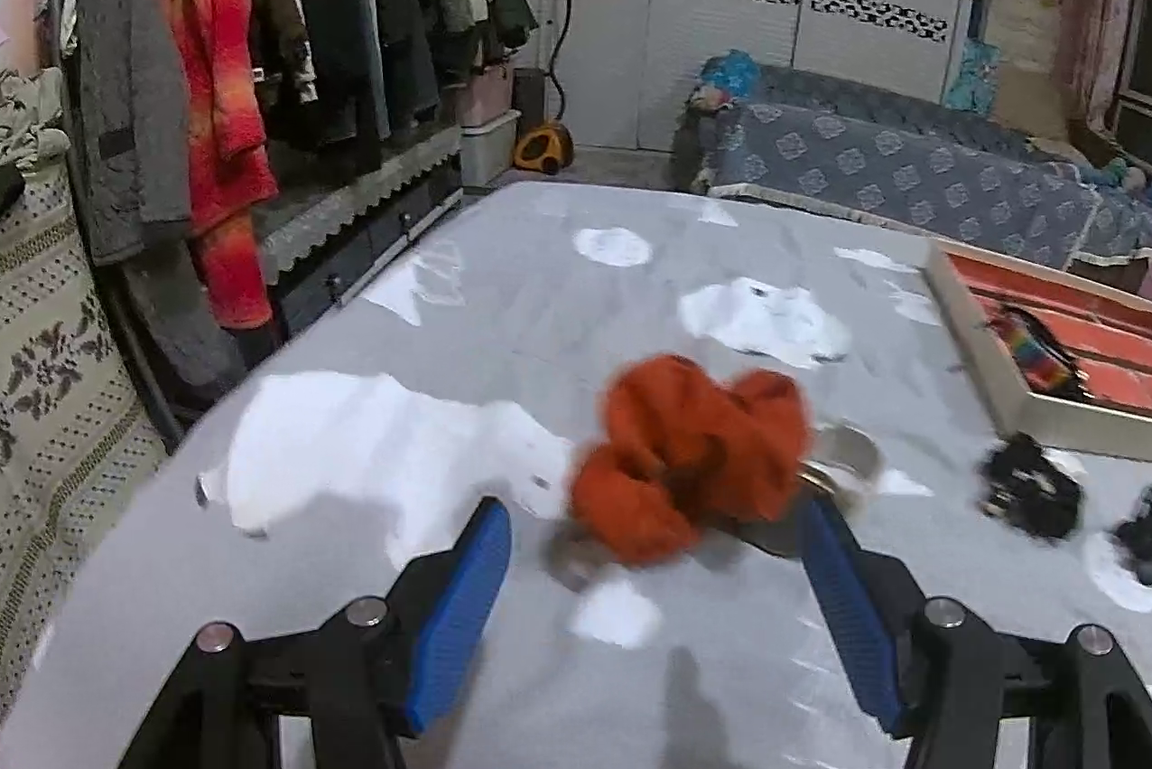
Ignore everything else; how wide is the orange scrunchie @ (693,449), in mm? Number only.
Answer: 72
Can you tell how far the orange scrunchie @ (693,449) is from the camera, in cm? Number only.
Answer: 18.5
